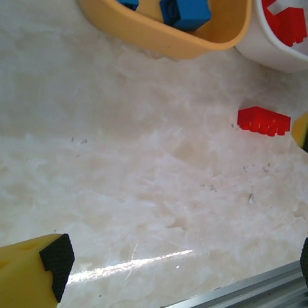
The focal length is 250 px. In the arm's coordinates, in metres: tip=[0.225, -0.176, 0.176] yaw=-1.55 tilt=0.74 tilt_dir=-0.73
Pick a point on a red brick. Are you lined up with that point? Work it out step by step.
Red brick: at (264, 120)
Where the gripper would land if lowered vertically: (92, 201)
Error right in the picture ≈ 0.187 m
Error up in the picture ≈ 0.090 m
Picture right, in the arm's axes = (cos(yaw), sin(yaw)) = (cos(-1.55), sin(-1.55)) = (0.021, -1.000)
Picture up, in the arm's axes = (-sin(yaw), cos(yaw)) = (1.000, 0.021)
Move = error right × picture right + error up × picture up = 0.187 × (0.021, -1.000) + 0.090 × (1.000, 0.021) = (0.094, -0.185) m
Target = tip + move = (0.225, -0.176) + (0.094, -0.185) = (0.319, -0.361) m
Length of the move = √(0.094² + (-0.185)²) = 0.208 m
Lined up (within 0.02 m)? 0.208 ≥ 0.02, so no
